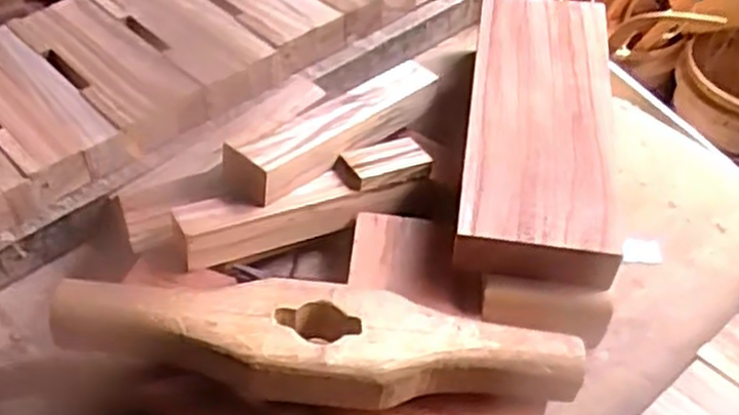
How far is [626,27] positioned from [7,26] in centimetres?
111.8

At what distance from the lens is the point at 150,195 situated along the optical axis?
29.19 inches

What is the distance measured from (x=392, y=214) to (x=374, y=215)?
1.7 centimetres

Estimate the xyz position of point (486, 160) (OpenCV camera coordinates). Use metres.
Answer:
(0.106, -0.042, 0.734)

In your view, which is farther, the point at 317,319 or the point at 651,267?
the point at 651,267

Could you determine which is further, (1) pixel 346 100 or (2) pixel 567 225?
(1) pixel 346 100

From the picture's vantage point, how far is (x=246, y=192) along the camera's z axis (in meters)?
0.731

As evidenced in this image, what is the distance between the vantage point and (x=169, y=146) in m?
0.821

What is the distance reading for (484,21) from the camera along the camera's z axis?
911 mm

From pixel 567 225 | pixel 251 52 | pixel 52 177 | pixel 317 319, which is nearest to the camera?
pixel 317 319

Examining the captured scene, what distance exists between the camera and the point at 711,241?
79.9cm

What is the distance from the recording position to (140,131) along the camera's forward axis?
81.8 centimetres

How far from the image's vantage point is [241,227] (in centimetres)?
71.4

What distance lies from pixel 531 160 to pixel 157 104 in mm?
390

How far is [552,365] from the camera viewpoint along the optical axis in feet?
1.969

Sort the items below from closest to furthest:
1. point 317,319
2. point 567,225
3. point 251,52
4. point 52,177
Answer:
point 317,319 → point 567,225 → point 52,177 → point 251,52

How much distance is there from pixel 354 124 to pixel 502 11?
249 millimetres

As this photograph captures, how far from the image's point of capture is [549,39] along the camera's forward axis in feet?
2.794

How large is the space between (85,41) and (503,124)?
1.520ft

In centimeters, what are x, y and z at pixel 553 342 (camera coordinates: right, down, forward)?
(13.8, 10.1, 60.1)

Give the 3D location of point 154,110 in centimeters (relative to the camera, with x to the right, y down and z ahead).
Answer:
(-22.6, -10.2, 83.2)

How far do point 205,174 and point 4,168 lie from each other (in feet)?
0.607

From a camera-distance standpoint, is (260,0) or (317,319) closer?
(317,319)
